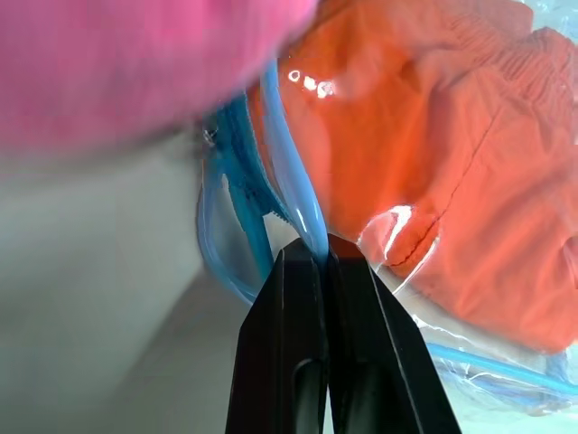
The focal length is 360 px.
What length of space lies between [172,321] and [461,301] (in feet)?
0.341

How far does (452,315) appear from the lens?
0.135 metres

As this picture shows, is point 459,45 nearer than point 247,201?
No

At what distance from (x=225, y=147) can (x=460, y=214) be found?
0.291 feet

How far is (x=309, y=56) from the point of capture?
0.115 metres

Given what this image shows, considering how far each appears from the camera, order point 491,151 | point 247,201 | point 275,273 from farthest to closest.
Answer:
point 491,151 > point 247,201 > point 275,273

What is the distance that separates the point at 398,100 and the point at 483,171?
44 mm

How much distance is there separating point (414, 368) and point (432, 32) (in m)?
0.142

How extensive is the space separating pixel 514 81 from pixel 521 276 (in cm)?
8.8

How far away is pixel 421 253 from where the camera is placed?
0.407 feet

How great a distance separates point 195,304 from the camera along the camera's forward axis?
0.094 meters

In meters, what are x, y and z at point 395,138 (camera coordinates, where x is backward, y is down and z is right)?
(-0.123, -0.026, 0.038)

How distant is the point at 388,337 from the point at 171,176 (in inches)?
2.74

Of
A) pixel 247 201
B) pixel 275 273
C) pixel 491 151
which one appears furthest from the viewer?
pixel 491 151

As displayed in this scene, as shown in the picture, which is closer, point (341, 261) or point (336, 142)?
point (341, 261)

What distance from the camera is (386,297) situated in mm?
68

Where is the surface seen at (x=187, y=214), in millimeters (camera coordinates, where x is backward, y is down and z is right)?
(-100, 0, -27)

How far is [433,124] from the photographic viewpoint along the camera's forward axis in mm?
130

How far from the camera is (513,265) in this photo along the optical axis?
140 millimetres

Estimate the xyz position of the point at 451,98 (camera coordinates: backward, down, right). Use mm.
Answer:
(-136, -45, 64)

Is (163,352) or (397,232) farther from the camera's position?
(397,232)

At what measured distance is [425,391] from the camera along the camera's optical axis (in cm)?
5.6

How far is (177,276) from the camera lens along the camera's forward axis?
9.5 centimetres
